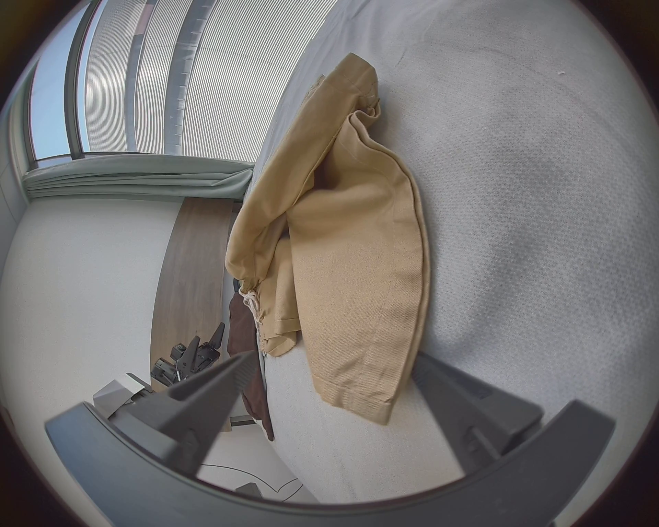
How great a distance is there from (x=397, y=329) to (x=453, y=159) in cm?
8.8

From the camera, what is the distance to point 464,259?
0.065 metres

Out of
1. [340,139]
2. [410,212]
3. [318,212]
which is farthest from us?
[318,212]

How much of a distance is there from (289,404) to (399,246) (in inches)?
11.29

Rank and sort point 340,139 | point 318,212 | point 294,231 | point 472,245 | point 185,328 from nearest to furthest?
point 472,245 < point 340,139 < point 318,212 < point 294,231 < point 185,328

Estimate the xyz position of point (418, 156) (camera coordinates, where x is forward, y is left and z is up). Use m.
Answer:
(0.084, -0.051, 0.061)

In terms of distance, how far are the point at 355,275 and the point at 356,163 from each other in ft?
0.242

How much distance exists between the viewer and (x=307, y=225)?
160mm

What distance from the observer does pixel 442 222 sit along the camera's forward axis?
7.5cm

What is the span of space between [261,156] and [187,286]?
82.4cm

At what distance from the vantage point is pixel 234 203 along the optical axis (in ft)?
4.097

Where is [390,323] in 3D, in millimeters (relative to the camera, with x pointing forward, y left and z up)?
(85, -32, -30)

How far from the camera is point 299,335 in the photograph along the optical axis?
215mm

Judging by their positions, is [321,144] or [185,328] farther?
[185,328]

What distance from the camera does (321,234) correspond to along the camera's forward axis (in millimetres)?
147

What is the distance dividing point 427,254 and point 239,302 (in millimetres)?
549

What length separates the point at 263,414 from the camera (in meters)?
0.359

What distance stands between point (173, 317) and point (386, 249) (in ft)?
3.625

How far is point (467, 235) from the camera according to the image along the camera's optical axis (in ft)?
0.211

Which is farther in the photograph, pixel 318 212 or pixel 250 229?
pixel 250 229

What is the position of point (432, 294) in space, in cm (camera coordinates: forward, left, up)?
(7.7, -5.0, -1.4)

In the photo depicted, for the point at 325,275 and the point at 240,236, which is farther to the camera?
the point at 240,236

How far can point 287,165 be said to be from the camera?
126 millimetres
